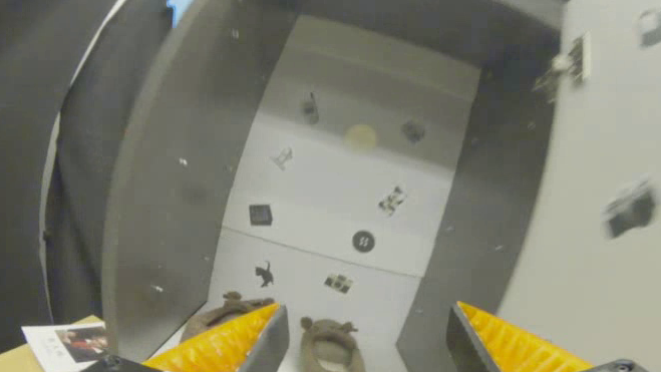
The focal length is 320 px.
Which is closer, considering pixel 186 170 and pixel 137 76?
pixel 186 170

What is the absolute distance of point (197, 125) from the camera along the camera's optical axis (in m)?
0.32

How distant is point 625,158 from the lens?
6.04 inches

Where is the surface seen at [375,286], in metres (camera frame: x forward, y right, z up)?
(0.486, 0.068, -0.182)

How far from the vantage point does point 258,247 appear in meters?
0.48

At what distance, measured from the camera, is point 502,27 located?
32.6 cm

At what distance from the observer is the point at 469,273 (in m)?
0.34

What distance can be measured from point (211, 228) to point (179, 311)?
5.78 inches

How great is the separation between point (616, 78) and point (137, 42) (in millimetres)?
1022

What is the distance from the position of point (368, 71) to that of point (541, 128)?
30.2 cm

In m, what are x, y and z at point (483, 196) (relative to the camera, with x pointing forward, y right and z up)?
(0.371, 0.190, -0.015)

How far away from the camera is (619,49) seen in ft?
0.53

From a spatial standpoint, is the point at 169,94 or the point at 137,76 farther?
the point at 137,76

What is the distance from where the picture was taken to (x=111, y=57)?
69.1 centimetres

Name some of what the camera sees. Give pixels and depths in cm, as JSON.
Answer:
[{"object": "shoe cabinet", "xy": [359, 150], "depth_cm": 49.1}]

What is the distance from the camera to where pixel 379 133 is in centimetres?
49.1

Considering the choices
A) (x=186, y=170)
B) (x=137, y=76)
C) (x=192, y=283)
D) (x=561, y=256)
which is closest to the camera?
(x=561, y=256)
